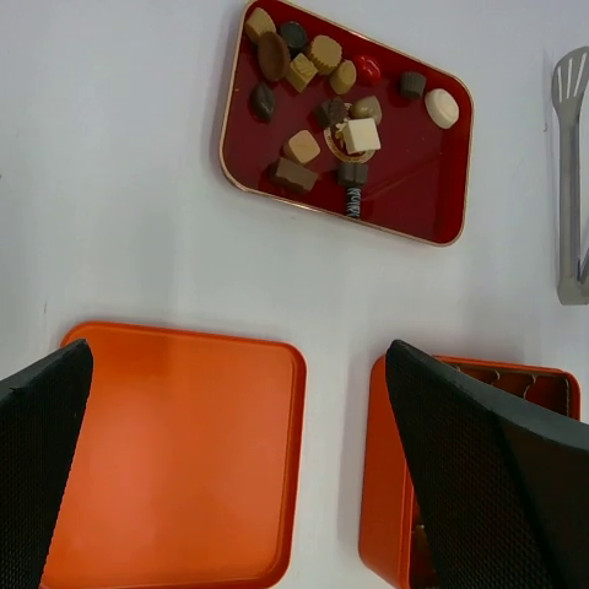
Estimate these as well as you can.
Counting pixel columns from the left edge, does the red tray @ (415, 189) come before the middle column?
No.
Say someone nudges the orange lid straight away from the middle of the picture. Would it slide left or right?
Left.
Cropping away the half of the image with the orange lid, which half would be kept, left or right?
Right.
